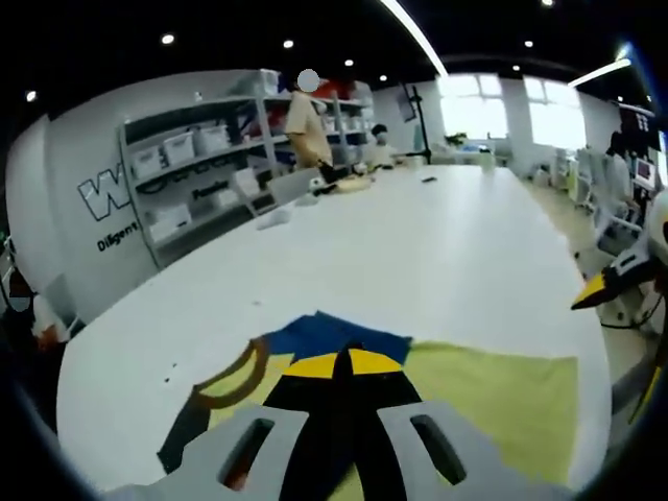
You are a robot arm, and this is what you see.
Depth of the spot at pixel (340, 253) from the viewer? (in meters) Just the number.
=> 0.506
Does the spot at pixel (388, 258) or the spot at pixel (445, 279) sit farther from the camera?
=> spot at pixel (388, 258)
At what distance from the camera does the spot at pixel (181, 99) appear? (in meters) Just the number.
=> 1.660
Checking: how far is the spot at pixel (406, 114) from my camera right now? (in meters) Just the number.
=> 1.678
